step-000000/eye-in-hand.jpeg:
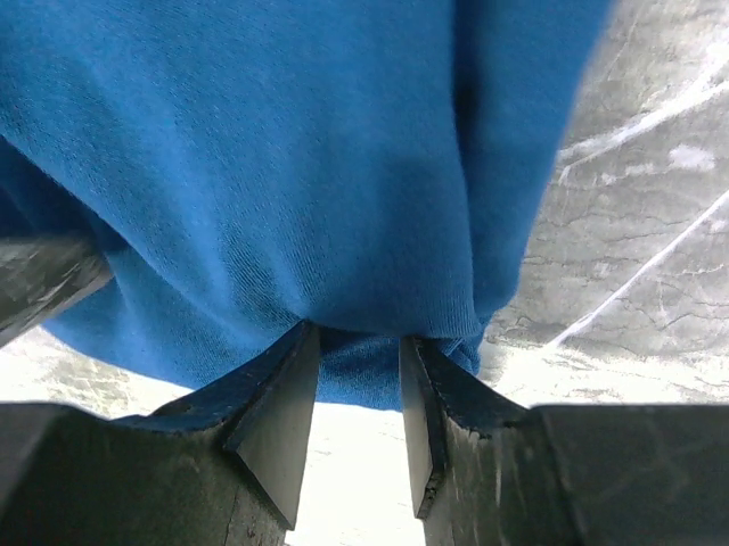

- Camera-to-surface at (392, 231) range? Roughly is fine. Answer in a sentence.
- The surface at (392, 231) sits 5 inches from the camera.
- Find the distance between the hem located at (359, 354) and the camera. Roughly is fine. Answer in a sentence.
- The depth at the hem located at (359, 354) is 6 inches.
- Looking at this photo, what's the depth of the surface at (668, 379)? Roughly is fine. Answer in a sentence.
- The surface at (668, 379) has a depth from the camera of 5 inches.
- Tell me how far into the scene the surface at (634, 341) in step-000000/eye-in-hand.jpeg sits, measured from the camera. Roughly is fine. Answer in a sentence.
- The range from the camera to the surface at (634, 341) in step-000000/eye-in-hand.jpeg is 5 inches.
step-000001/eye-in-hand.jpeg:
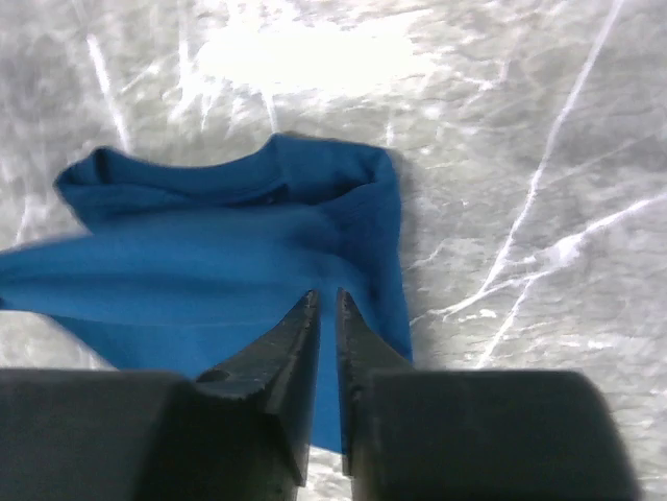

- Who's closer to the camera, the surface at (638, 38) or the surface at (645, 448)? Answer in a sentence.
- Between the surface at (638, 38) and the surface at (645, 448), the one closer to the camera is the surface at (638, 38).
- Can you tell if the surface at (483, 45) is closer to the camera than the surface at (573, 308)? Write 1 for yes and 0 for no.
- 1
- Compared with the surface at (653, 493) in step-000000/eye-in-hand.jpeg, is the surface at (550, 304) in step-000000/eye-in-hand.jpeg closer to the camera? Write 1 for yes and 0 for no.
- 0
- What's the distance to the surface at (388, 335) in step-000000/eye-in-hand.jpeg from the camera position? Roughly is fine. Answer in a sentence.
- The depth at the surface at (388, 335) in step-000000/eye-in-hand.jpeg is 5 inches.
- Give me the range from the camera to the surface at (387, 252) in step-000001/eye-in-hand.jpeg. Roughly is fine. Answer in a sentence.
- The distance from the camera to the surface at (387, 252) in step-000001/eye-in-hand.jpeg is 9 inches.
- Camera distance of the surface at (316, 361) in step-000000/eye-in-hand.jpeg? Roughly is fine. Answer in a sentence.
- The depth of the surface at (316, 361) in step-000000/eye-in-hand.jpeg is 6 inches.
